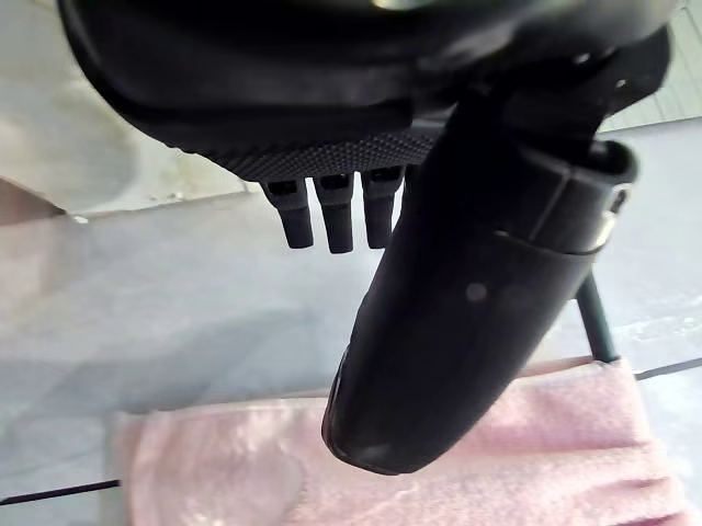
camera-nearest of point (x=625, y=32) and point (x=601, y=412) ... point (x=625, y=32)
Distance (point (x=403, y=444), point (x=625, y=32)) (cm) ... 7.4
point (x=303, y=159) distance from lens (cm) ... 8.0
